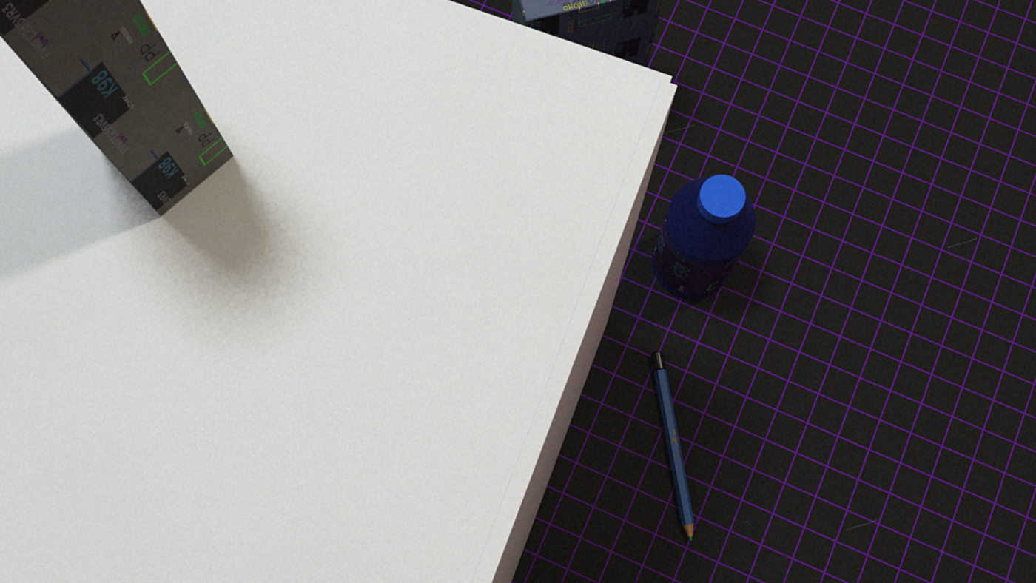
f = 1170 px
Where along the depth axis is the pencil at <673, 442>, counting from the camera? Report lengths in cm.
87.0
whats closer to the camera the surface at <547, 25> or the surface at <191, 72>
surface at <191, 72>
Find the depth of the surface at <555, 46>. Report lengths in cm.
51.1
I'd like the distance from the camera to the bottle at <703, 237>. Report lengths in cm.
79.9
